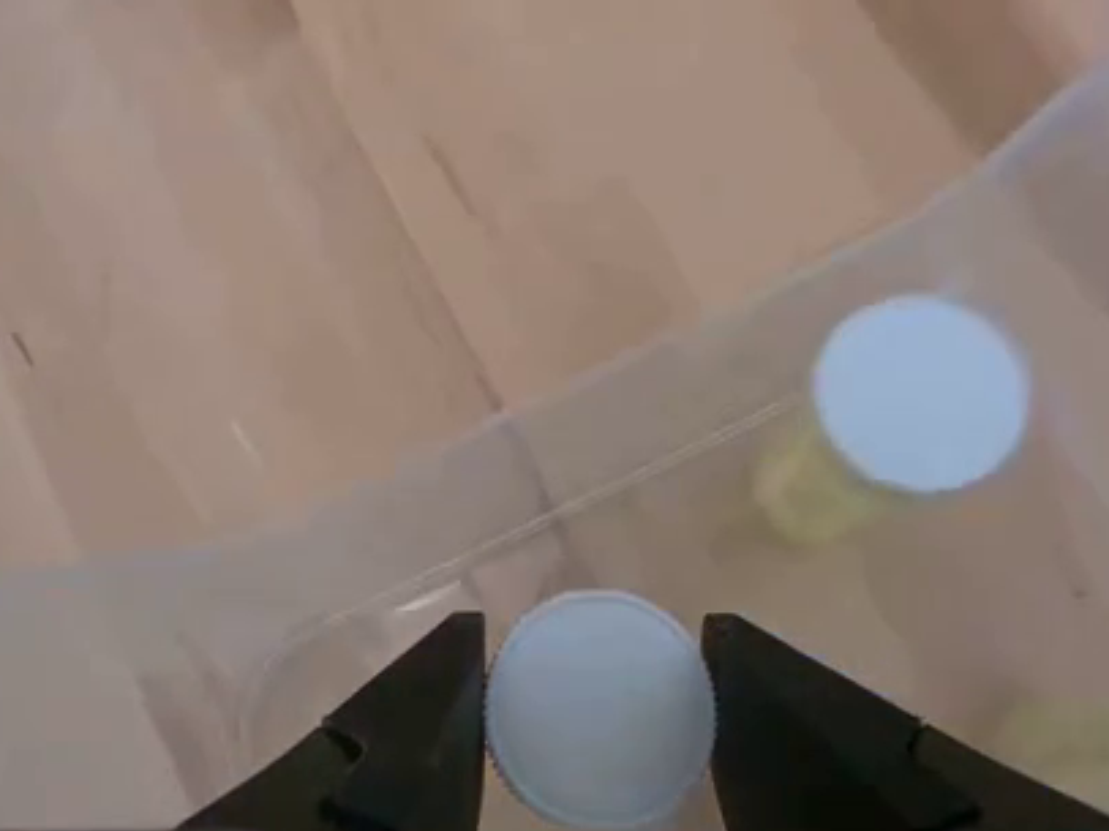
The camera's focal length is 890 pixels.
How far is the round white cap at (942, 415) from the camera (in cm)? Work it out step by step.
Real size ≈ 2.5 cm
Edge pixels: (846, 319), (997, 469)
Size in pixels = √((997 - 846)² + (469 - 319)²) = 213 px
Depth = focal length × real size / size in pixels = 890 × 2.5 / 213 = 10.4 cm
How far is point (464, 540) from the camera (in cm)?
17.7
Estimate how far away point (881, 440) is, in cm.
10.7
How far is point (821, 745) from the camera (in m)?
0.073
